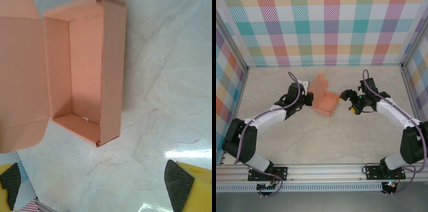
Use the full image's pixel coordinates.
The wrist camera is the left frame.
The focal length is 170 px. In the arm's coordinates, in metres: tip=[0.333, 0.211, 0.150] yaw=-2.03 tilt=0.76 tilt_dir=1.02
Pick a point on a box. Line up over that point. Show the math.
Box: at (83, 66)
Where the gripper would land: (181, 101)
Gap right in the picture ~ -0.126 m
Gap up in the picture ~ 0.027 m
Picture right, in the arm's axes = (cos(yaw), sin(yaw)) = (cos(-2.03), sin(-2.03)) = (-0.443, -0.896)
Picture up, in the arm's axes = (-sin(yaw), cos(yaw)) = (0.896, -0.443)
Move = gap right * picture right + gap up * picture up = -0.126 * (-0.443, -0.896) + 0.027 * (0.896, -0.443) = (0.080, 0.101) m
New position = tip + move = (0.333, 0.211) + (0.080, 0.101) = (0.413, 0.312) m
Length of the move = sqrt(0.080**2 + 0.101**2) = 0.129 m
Lined up to begin with (within 0.02 m)? 0.129 >= 0.02, so no
